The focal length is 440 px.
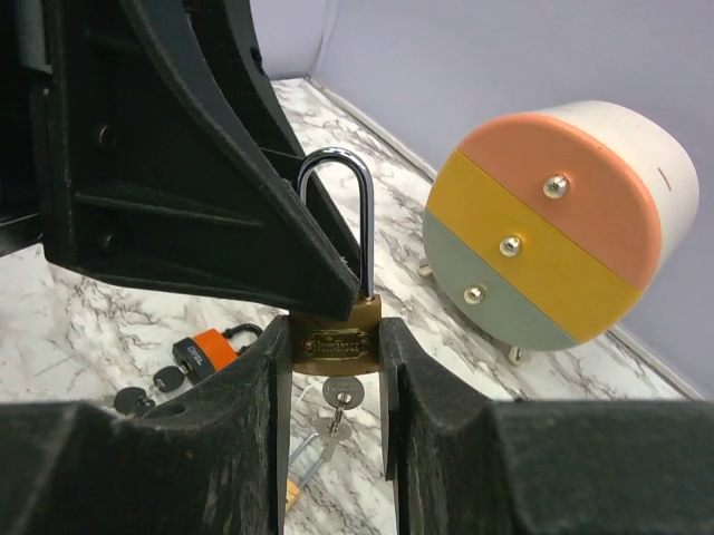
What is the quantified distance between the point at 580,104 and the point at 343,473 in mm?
441

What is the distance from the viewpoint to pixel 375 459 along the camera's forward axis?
39.0 centimetres

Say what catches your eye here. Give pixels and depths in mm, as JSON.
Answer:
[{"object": "brass padlock", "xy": [335, 344], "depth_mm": 141}, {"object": "orange padlock", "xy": [208, 350], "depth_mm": 392}, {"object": "silver key", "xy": [340, 392], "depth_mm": 151}]

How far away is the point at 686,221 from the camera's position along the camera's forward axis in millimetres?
426

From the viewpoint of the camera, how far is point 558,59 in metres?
0.560

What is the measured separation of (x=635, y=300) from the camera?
378mm

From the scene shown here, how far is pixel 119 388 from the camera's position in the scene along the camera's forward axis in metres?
0.370

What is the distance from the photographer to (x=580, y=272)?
0.400 metres

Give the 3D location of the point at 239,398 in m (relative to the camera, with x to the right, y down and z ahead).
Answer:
(-0.022, 0.024, 0.081)

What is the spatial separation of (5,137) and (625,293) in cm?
42.2

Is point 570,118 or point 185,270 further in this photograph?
point 570,118

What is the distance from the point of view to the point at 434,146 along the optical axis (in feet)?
2.448

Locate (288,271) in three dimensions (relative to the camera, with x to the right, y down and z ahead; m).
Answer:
(-0.020, 0.001, 0.128)

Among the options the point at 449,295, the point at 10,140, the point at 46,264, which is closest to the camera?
the point at 10,140

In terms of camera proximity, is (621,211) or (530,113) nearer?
(621,211)

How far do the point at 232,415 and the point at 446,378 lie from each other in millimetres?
43

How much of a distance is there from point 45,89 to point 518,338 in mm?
460

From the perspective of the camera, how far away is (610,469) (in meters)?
0.031
